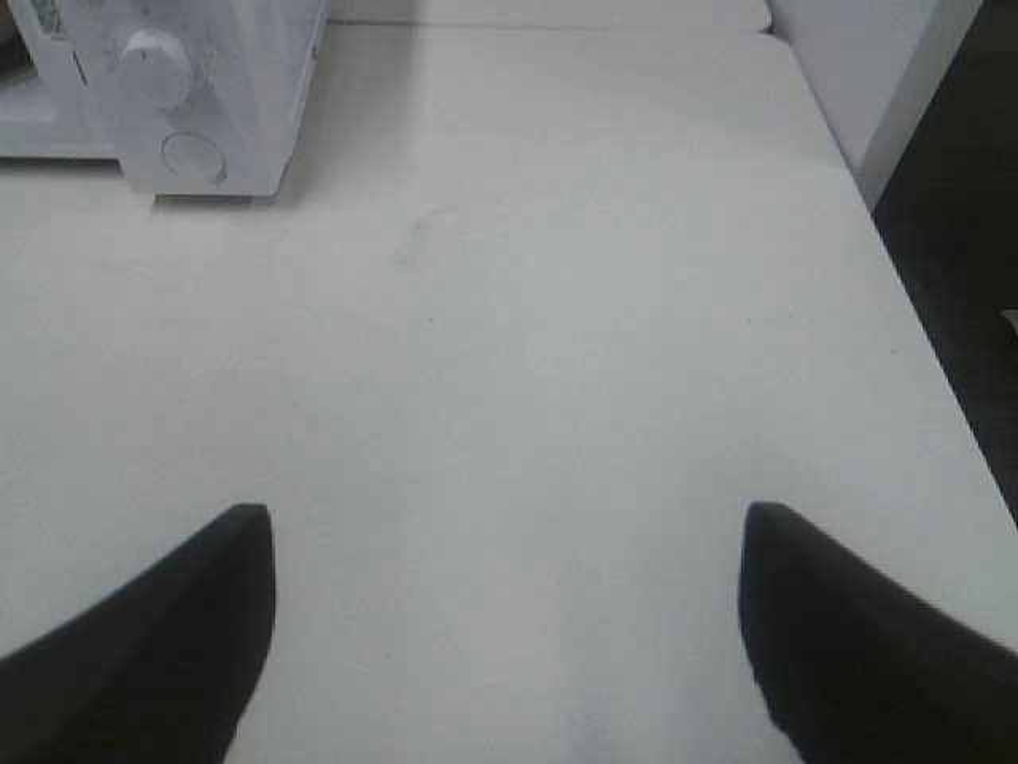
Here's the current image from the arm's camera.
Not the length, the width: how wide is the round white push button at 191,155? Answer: Something like 3.7 cm.
